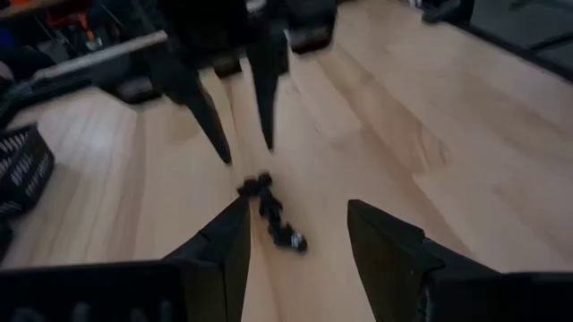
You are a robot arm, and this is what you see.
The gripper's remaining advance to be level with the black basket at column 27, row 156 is 22.0 centimetres.
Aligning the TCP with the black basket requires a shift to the left.
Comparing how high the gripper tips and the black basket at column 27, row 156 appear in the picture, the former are lower.
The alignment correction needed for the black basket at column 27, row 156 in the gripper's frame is 31.6 centimetres to the left and 5.0 centimetres down.
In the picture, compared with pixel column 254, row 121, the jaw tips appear lower.
